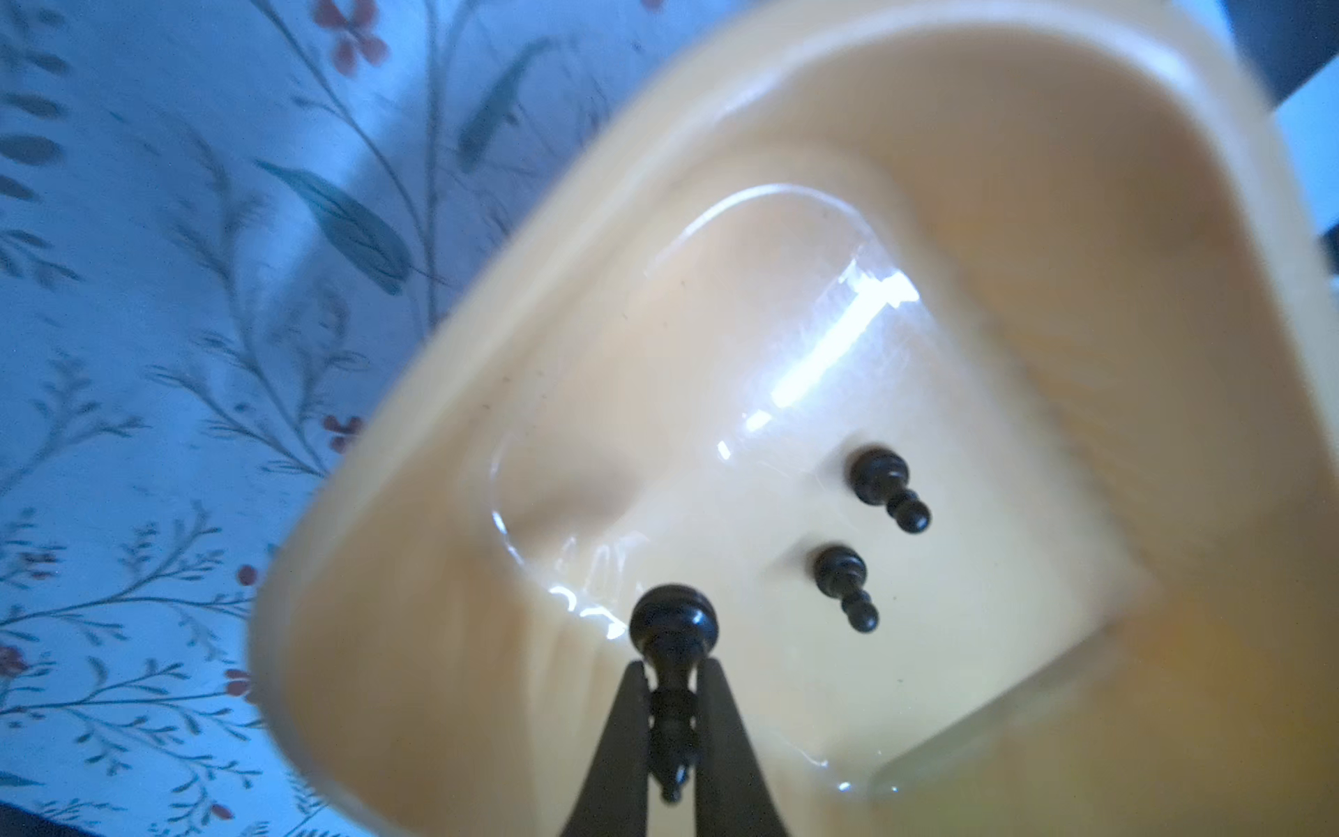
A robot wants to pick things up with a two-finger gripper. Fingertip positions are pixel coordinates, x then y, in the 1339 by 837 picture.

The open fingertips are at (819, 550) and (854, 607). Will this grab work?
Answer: Yes

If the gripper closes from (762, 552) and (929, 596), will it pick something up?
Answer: Yes

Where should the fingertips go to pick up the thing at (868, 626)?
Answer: [[774, 592], [916, 558]]

